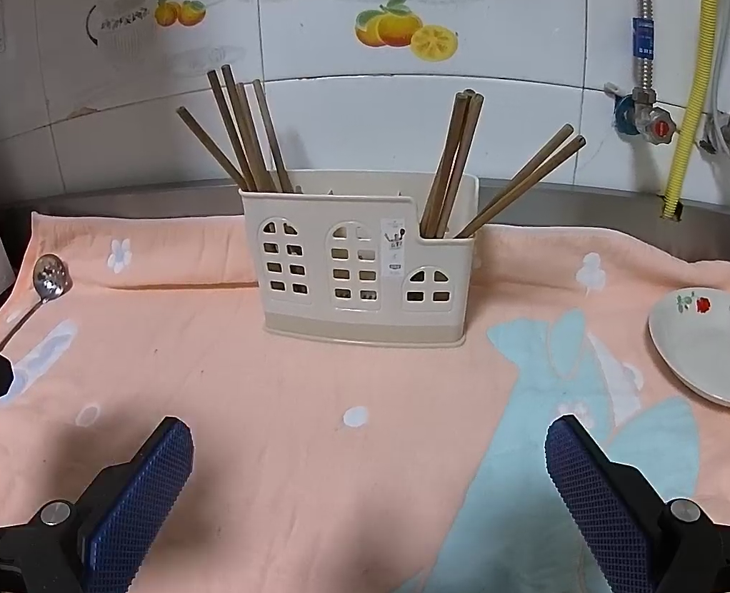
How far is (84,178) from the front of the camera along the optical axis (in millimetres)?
495

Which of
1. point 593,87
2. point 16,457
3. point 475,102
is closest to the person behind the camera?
point 475,102

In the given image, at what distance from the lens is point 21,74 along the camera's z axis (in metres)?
0.414

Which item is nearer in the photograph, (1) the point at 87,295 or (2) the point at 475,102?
(2) the point at 475,102

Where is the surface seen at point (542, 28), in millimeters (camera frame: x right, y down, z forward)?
(172, -260, 345)

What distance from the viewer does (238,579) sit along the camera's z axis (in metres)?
0.212

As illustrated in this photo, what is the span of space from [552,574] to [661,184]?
1.371ft

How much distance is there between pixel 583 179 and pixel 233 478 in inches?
17.19

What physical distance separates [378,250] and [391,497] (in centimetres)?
18.5

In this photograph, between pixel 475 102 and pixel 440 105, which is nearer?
pixel 475 102

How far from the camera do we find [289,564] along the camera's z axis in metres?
0.223

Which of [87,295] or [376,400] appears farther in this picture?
[87,295]

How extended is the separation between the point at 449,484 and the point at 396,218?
0.642 feet

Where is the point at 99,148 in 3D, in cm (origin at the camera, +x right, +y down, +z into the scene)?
(-34.2, -19.2, 47.0)

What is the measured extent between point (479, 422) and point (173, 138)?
0.440m

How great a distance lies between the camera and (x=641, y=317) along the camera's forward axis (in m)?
0.398

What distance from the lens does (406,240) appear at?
0.337 metres

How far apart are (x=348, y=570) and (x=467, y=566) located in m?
0.070

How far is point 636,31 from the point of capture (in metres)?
0.302

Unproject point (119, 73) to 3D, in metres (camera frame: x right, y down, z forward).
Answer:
(-0.291, -0.265, 0.414)

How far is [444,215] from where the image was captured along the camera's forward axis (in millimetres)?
314

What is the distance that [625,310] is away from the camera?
413 mm

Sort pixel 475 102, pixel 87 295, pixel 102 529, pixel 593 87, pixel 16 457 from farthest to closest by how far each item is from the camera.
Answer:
pixel 87 295, pixel 593 87, pixel 16 457, pixel 475 102, pixel 102 529
